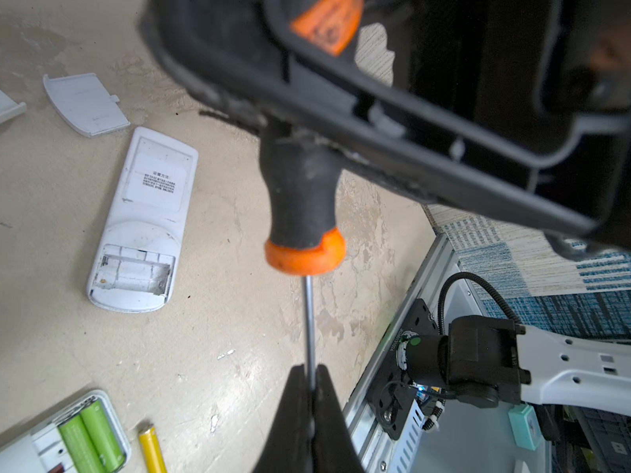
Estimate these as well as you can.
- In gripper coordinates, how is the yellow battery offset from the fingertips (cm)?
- Left: 11.3 centimetres, down: 12.5 centimetres, forward: 4.6 centimetres.
